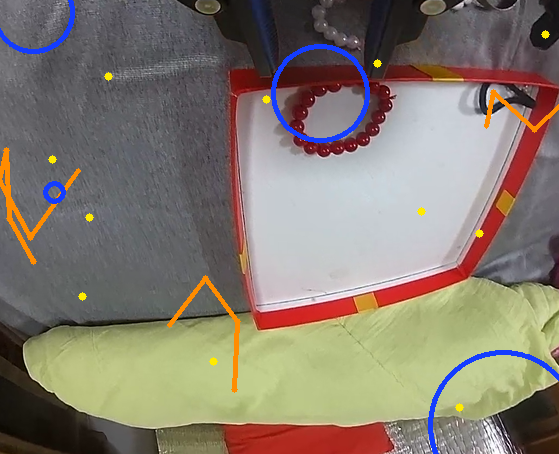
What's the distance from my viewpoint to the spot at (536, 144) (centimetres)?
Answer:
23.6cm
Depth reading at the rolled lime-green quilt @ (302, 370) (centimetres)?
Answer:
36.9cm
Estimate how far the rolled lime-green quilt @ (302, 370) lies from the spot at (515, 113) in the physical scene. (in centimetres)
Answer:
35.2cm
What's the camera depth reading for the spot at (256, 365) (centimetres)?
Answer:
35.9cm
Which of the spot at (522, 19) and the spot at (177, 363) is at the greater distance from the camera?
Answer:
The spot at (177, 363)
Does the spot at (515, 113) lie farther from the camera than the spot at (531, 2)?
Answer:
Yes
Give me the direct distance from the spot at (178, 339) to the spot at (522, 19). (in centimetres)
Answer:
44.9cm
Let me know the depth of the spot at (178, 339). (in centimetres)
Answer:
35.1cm
